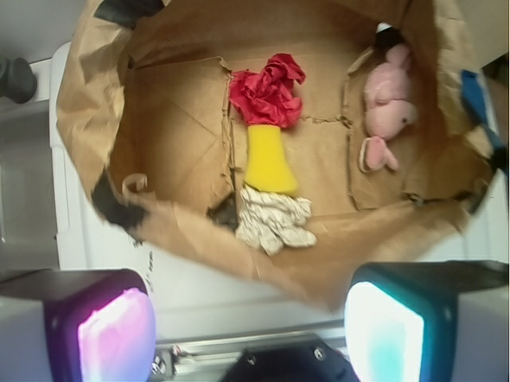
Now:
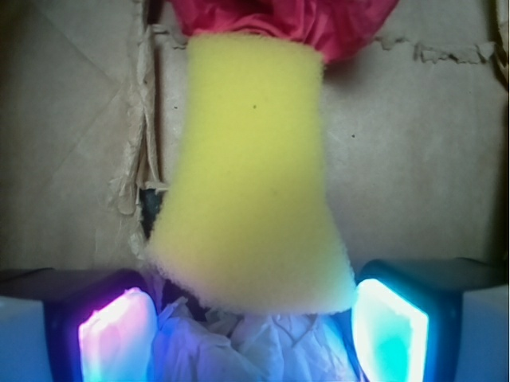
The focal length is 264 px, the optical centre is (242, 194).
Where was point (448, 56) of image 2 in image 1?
[324, 120]
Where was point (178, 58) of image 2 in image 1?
[237, 127]
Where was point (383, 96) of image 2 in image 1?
[304, 135]
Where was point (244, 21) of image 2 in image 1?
[261, 119]
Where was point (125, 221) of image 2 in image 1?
[223, 181]
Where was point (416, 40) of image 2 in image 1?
[313, 116]
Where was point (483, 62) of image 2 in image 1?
[338, 120]
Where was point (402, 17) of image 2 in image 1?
[308, 109]
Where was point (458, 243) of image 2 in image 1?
[335, 180]
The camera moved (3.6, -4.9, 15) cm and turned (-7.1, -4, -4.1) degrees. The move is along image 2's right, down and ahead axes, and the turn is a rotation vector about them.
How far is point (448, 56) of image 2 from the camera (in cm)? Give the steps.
In image 1: (324, 120)
Lens distortion: too large to triangulate
Depth ≈ 7.0 cm
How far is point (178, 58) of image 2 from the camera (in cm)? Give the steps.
In image 1: (237, 127)
Lens distortion: small
Corrected for the turn = (237, 127) rotated by (7.1, 4, 4.1) degrees = (262, 91)
Shift in x = 262 - 178 = 84 px
Pixels from centre = 262 - 242 = 20 px
Depth = (focal length * move right - pixels from centre * move ahead) / shift = (264 * 3.6 - 20 * 15) / 84 = (950.4 - 300) / 84 = 650.4 / 84 = 7.7 cm
